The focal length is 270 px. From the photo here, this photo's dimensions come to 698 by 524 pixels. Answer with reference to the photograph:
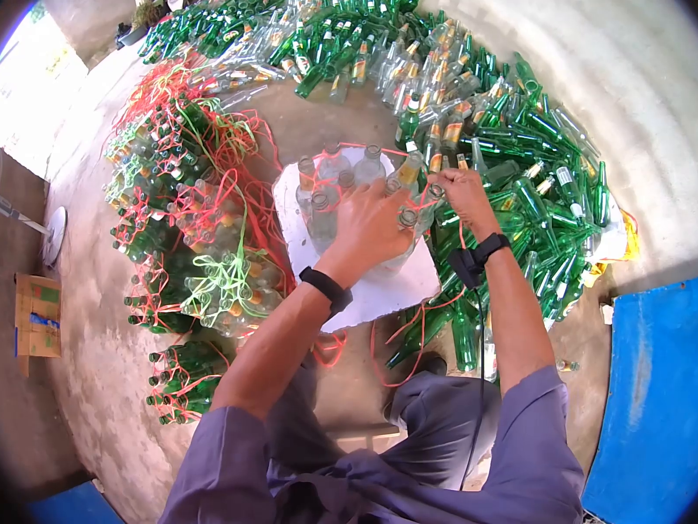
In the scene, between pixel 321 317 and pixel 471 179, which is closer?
pixel 321 317

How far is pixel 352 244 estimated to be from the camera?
0.346m

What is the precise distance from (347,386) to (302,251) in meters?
0.433

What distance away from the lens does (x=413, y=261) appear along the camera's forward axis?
632 mm

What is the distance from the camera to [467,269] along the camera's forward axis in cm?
37.1

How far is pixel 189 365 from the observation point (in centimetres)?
62.9

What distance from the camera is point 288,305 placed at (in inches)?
12.45

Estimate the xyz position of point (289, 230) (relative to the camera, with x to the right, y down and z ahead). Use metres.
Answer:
(-0.147, -0.077, 0.650)

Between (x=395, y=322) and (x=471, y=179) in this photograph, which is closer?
(x=471, y=179)

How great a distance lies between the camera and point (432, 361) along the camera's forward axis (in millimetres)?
766

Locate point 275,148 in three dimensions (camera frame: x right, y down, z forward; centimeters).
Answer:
(-29.2, -44.3, 96.5)

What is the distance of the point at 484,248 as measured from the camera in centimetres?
35.0

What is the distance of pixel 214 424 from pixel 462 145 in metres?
1.085

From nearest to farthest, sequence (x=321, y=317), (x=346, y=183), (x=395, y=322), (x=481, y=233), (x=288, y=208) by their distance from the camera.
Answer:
(x=321, y=317) → (x=481, y=233) → (x=346, y=183) → (x=288, y=208) → (x=395, y=322)

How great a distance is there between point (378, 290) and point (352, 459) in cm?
37.4

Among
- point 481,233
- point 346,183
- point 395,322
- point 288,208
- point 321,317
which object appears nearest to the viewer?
point 321,317

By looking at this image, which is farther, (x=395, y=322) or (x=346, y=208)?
(x=395, y=322)

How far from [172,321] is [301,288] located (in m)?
0.592

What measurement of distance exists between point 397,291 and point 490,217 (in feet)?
1.015

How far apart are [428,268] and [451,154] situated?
547 mm

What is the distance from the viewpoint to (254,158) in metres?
0.942

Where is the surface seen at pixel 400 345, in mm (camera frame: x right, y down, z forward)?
(154, 252, 779)

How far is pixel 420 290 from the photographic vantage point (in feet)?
2.033
